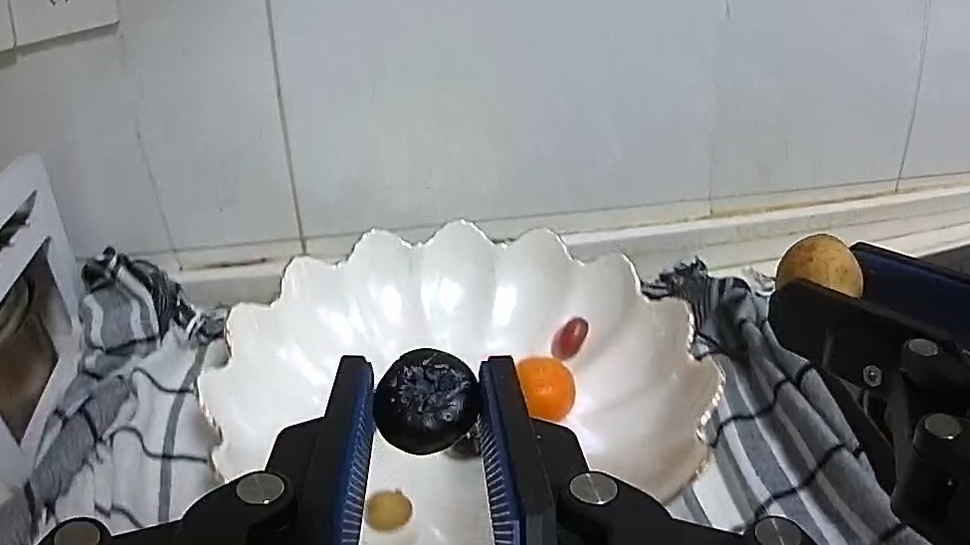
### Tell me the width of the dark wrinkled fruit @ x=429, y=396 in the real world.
2 cm

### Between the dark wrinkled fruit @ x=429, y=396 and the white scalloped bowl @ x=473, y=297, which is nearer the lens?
the dark wrinkled fruit

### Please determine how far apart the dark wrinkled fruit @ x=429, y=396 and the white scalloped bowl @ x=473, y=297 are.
32 cm

